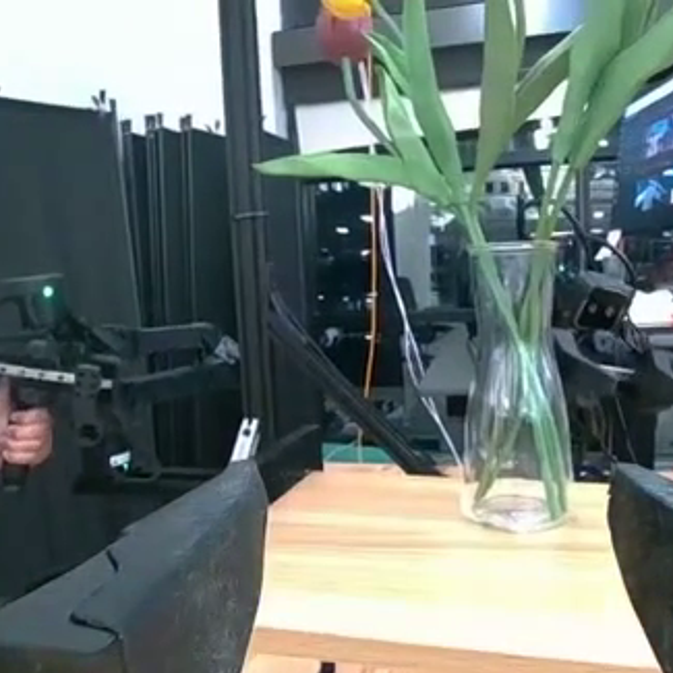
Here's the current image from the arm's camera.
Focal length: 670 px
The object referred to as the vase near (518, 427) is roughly 0.142m long.
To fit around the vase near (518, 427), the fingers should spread 0.044m.
